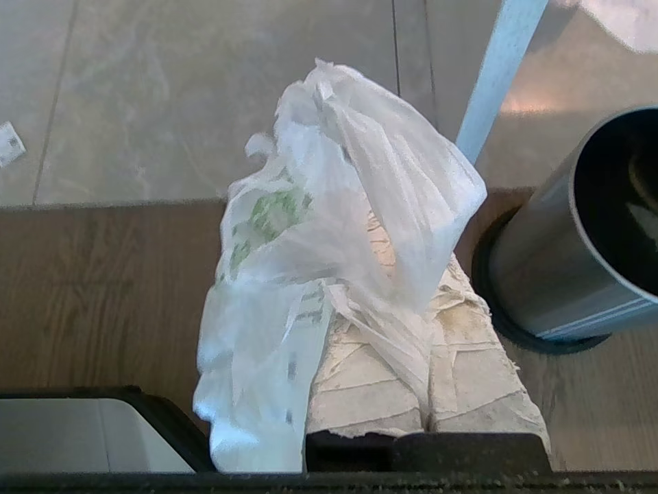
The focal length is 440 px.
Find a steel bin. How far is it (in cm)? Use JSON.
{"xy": [536, 274], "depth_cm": 49.7}
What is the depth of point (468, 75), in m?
0.515
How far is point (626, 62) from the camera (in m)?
0.786
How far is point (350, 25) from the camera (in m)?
0.816
